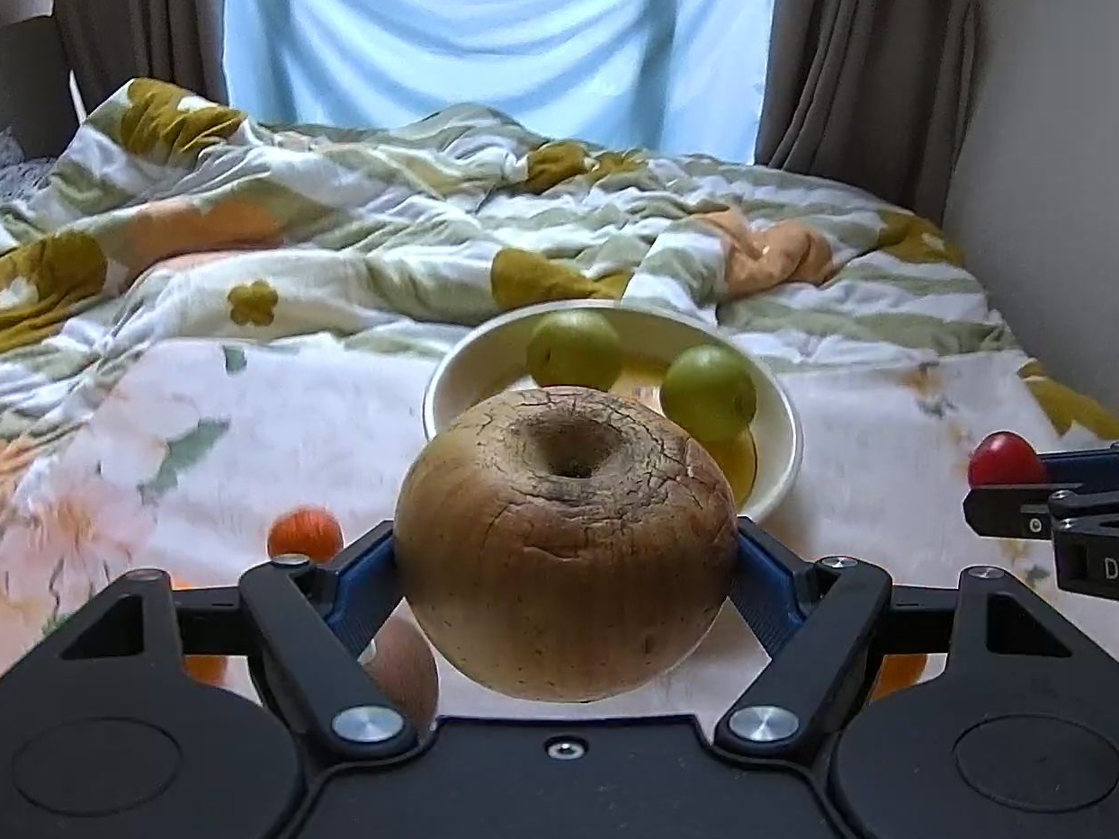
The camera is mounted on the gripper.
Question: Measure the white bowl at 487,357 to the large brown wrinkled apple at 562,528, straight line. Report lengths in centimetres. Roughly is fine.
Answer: Close to 29 cm.

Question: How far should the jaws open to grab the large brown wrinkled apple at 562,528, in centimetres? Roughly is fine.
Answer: 6 cm, roughly.

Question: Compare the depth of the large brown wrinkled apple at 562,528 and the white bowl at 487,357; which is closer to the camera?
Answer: The large brown wrinkled apple sits closer.

